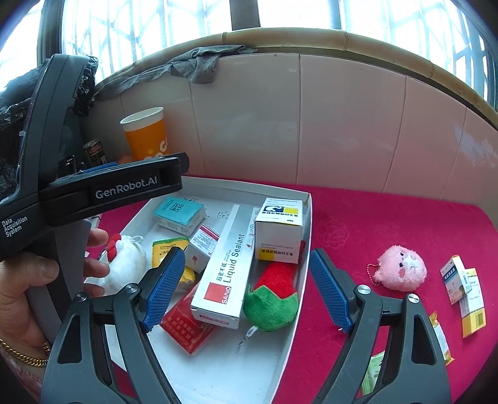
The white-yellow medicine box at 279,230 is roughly 5.0 cm across.
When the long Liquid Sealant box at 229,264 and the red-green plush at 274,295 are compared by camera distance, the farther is the long Liquid Sealant box.
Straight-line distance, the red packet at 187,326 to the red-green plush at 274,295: 9.4 cm.
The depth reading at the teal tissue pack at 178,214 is 27.7 cm.
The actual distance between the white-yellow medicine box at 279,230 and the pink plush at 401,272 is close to 16.4 cm.
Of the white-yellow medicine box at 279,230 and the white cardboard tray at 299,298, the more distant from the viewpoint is the white-yellow medicine box.
